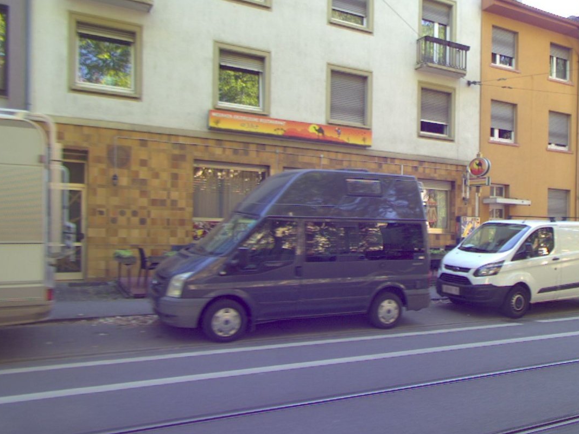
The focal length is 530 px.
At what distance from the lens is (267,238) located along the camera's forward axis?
10061mm

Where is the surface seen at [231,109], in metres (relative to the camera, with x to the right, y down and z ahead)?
(-1.63, -2.98, 15.98)

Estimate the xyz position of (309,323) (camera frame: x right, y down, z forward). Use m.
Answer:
(0.37, 1.81, 9.46)

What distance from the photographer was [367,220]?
923cm

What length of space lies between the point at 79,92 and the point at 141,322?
7.48m

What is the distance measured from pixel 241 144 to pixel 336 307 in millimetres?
8050

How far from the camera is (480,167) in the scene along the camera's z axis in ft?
60.5

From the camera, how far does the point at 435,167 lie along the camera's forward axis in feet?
61.6

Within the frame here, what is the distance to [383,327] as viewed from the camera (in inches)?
368

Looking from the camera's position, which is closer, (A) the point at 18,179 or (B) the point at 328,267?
(A) the point at 18,179

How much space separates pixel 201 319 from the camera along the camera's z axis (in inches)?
320

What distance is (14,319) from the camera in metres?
7.06

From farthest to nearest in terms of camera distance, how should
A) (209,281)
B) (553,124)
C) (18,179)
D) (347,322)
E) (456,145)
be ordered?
(553,124) > (456,145) > (347,322) > (209,281) > (18,179)

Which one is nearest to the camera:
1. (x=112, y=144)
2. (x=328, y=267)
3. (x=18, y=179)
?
(x=18, y=179)

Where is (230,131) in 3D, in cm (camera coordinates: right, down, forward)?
(-164, -239, 1592)

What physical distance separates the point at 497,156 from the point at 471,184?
1.73 m

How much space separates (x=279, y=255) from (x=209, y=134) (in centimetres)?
716

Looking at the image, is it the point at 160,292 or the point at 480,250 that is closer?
the point at 160,292

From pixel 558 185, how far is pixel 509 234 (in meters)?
11.3

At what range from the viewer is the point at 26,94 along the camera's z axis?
13.9 metres

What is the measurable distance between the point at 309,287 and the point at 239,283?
3.82 feet

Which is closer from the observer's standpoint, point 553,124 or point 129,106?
point 129,106

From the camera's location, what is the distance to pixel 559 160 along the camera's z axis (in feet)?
70.2
